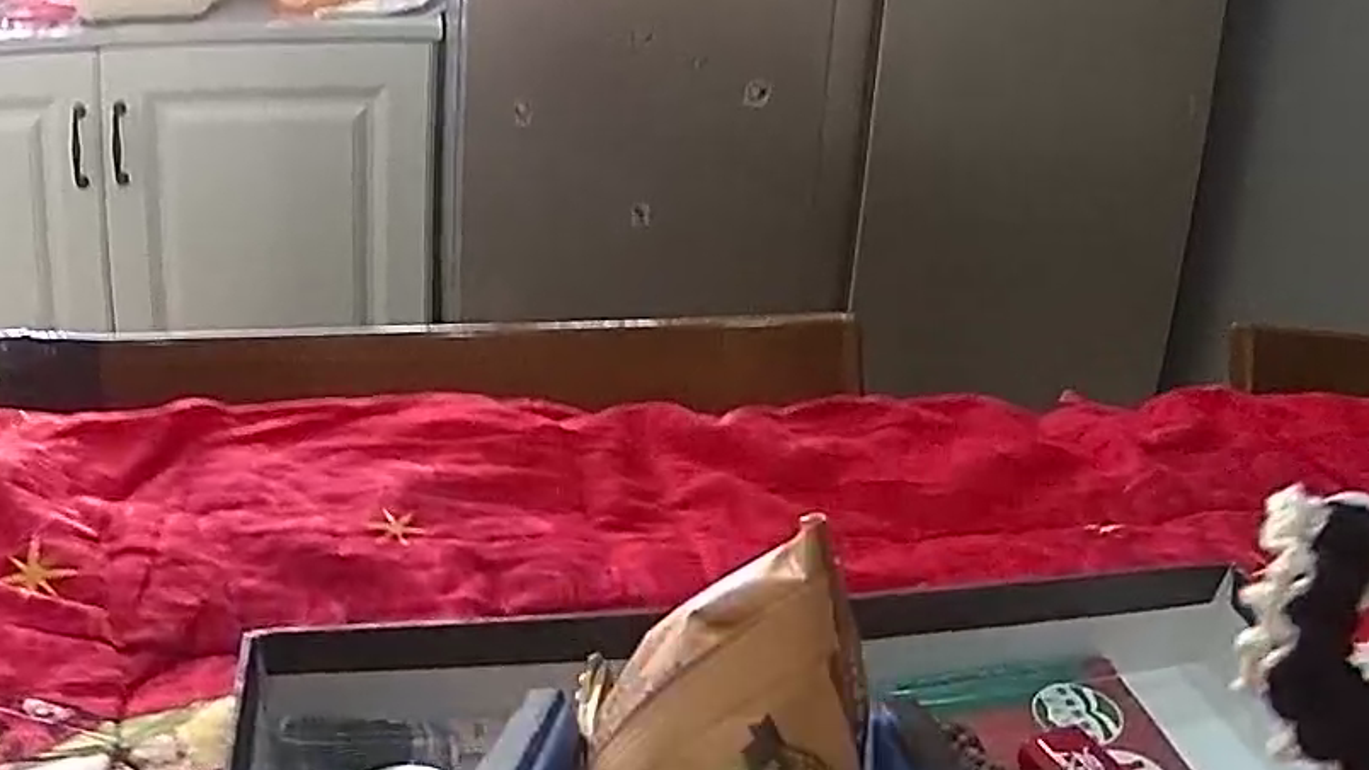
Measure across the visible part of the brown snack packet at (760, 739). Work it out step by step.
Actual size ≈ 3.1 cm
Opposite edges: (584, 760), (863, 727)
Size in pixels = √((863 − 584)² + (760 − 727)²) = 281 px
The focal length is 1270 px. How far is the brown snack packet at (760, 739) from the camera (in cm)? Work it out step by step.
Distance from the camera = focal length × actual size ÷ size in pixels = 1270 × 3.1 ÷ 281 = 14.0 cm
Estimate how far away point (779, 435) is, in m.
0.541
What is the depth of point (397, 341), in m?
0.636
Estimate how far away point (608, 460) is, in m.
0.509
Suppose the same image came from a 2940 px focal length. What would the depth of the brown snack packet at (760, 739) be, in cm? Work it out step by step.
Distance from the camera = focal length × actual size ÷ size in pixels = 2940 × 3.1 ÷ 281 = 32.4 cm
